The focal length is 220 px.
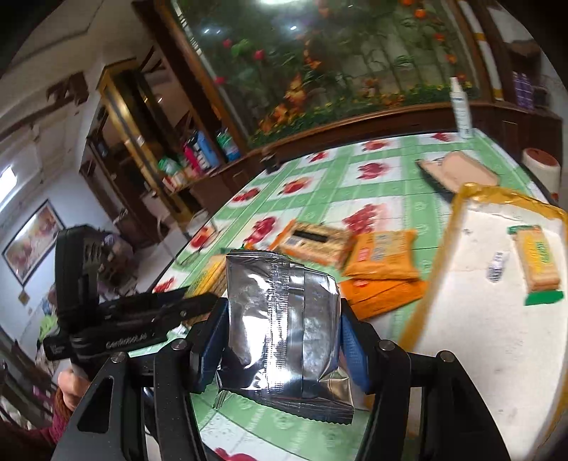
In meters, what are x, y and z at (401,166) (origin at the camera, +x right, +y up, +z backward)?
(0.272, 0.176, -0.412)

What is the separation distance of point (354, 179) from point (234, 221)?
320mm

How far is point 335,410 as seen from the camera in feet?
0.254

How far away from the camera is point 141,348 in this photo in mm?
119

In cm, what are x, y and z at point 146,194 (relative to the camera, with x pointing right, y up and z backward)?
(-262.0, 99.0, -359.9)

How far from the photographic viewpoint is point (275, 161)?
76.3 cm

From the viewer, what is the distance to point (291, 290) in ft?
0.334

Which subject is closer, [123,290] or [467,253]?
[467,253]

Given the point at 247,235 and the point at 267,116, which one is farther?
the point at 267,116

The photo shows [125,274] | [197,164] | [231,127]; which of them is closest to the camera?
[231,127]

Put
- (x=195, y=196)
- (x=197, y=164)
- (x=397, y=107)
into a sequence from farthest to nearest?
1. (x=195, y=196)
2. (x=197, y=164)
3. (x=397, y=107)

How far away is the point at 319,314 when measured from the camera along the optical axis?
97 millimetres

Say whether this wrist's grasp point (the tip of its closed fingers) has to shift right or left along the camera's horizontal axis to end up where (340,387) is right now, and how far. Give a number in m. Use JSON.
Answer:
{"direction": "right", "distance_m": 0.026}

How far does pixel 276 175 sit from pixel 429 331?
2.194ft

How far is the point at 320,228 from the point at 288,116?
129.9cm

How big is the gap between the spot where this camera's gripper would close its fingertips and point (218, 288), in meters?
0.093

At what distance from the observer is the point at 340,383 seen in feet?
0.273

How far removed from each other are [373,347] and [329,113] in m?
1.473

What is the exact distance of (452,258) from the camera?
0.627 ft

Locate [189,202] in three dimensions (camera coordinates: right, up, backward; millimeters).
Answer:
(-990, 459, -2201)

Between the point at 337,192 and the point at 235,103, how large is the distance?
1425mm

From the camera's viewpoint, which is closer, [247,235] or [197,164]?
[247,235]

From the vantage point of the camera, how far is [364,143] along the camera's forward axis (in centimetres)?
60.4

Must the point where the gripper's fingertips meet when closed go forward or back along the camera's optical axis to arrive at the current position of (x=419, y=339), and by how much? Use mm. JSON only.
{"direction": "forward", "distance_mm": 28}

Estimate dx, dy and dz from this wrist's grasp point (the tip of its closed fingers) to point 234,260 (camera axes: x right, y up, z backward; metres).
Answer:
(-0.026, 0.028, 0.013)

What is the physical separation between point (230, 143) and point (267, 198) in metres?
1.247

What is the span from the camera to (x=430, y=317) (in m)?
0.166
